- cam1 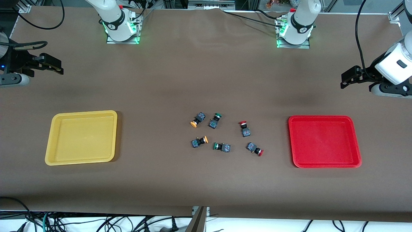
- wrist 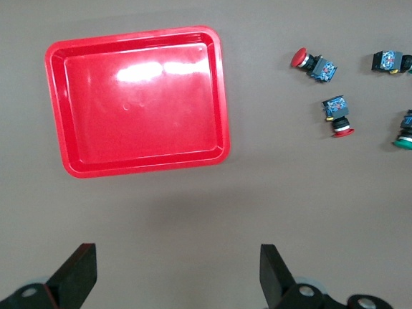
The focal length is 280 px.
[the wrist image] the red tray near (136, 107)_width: 331mm.
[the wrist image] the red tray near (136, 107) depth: 557mm.
